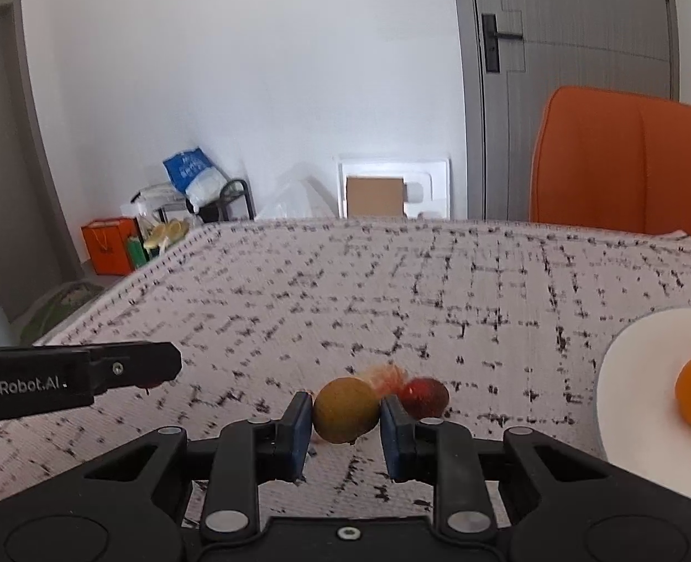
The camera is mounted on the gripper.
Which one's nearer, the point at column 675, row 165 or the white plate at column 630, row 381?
The white plate at column 630, row 381.
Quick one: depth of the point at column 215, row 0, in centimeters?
About 148.3 centimeters.
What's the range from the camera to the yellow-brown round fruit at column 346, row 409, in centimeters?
About 12.1 centimeters.
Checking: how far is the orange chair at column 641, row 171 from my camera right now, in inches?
About 22.0 inches.
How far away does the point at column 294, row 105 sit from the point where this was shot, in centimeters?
About 165.7 centimeters.
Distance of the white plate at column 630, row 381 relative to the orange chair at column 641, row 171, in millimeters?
About 584 millimeters.
